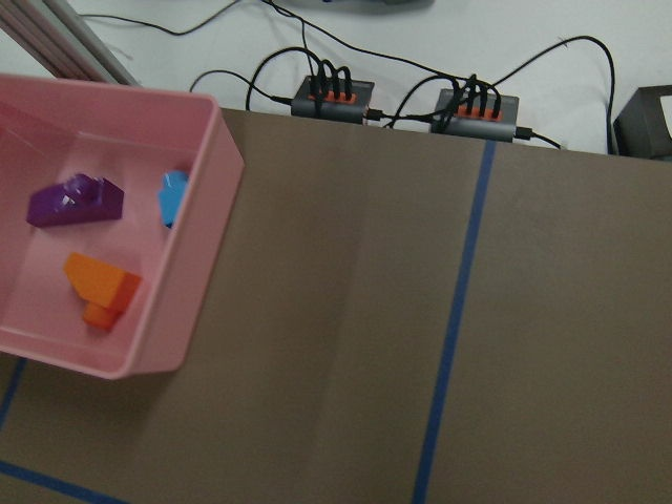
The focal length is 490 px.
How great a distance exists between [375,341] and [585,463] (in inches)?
7.43

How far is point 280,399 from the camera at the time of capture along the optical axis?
1.397 feet

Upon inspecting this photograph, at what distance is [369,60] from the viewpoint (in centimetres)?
63.8

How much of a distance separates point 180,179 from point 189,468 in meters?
0.266

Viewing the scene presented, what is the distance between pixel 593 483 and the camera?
0.373 metres

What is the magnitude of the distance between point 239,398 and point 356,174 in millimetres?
236

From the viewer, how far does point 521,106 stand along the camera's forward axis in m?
0.587

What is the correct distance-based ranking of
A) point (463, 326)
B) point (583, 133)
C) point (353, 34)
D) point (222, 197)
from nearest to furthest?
point (463, 326) < point (222, 197) < point (583, 133) < point (353, 34)

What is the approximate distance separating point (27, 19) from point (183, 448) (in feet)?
1.269

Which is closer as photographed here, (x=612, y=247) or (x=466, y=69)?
(x=612, y=247)

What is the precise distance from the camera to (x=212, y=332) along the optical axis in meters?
0.453

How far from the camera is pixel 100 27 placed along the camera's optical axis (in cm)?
73.3

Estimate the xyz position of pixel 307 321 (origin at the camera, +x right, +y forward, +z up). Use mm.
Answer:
(-27, 442, -65)

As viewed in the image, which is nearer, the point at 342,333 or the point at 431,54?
the point at 342,333

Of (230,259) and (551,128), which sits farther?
(551,128)

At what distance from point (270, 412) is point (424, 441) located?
134 mm

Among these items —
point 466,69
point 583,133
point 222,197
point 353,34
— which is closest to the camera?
point 222,197

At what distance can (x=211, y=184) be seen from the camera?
0.427m

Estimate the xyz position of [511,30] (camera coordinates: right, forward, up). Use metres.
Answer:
(0.223, 0.620, 0.281)

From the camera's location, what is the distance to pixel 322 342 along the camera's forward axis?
1.427 ft

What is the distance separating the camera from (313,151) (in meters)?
0.492

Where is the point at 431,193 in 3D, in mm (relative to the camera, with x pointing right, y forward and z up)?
(89, 461, 54)

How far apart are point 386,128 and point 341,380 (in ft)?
0.815
